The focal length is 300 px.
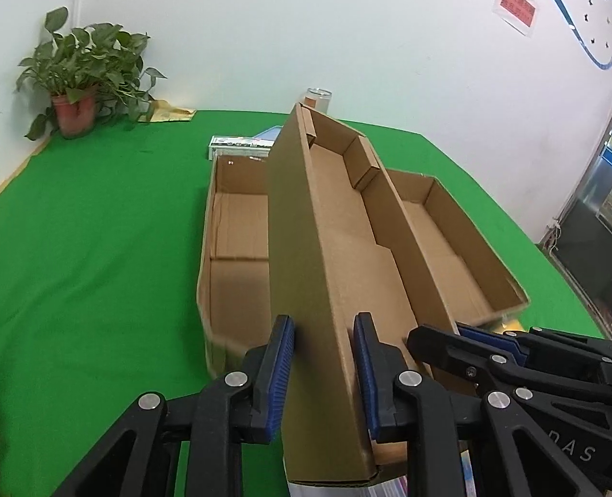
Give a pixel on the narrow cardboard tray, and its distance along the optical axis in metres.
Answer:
(327, 257), 0.123 metres

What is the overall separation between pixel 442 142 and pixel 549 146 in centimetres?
101.0

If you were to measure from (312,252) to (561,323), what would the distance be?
2.060 feet

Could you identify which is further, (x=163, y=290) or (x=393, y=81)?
(x=393, y=81)

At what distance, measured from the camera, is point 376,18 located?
30.74 inches

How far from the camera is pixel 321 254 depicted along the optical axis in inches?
4.88

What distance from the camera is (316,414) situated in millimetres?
99

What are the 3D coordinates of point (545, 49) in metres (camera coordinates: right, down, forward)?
(1.277, -1.082, 0.927)

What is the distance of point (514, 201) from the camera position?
166.2 centimetres

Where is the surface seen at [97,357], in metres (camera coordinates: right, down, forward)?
(-0.247, 0.128, 0.269)

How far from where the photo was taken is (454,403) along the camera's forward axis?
67 millimetres

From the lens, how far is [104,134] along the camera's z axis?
26.27 inches

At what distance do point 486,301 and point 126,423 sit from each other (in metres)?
0.521

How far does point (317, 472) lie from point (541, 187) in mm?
2376

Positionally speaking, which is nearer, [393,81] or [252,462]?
[252,462]

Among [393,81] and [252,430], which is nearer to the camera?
[252,430]

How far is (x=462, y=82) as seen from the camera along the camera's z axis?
40.24 inches

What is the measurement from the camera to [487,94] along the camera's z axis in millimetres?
1082
